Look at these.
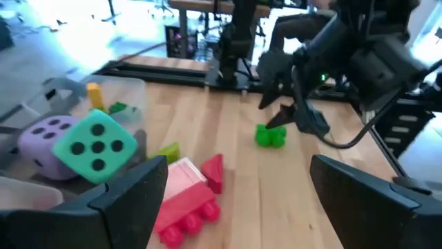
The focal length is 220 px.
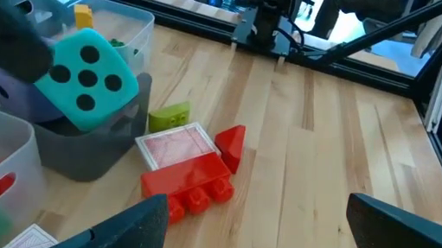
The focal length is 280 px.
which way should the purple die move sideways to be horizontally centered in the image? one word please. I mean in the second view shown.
right

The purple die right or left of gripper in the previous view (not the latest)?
left

